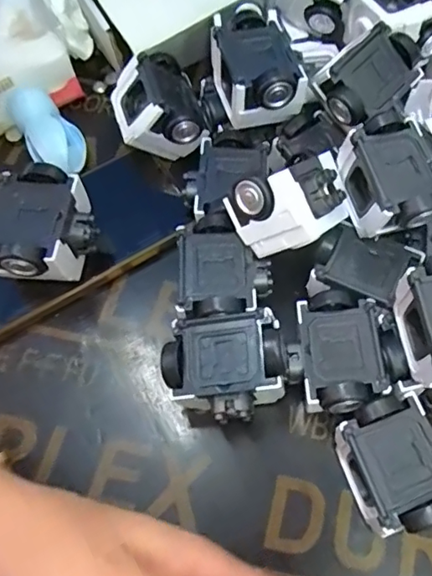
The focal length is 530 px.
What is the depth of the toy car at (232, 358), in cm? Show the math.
Edge pixels: (160, 365), (288, 365)
Real size: about 6.9 cm
Apparent size = 288 - 160 = 128 px
Distance from the camera = focal length * real size / apparent size = 530 * 6.9 / 128 = 28.6 cm
